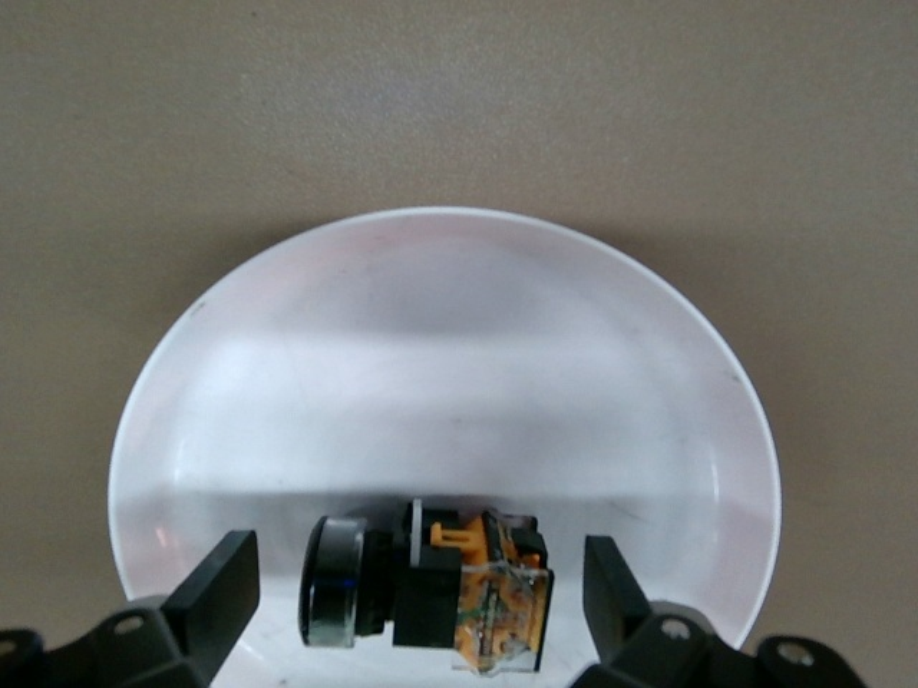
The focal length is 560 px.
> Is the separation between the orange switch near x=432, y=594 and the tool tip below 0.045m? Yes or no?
Yes.
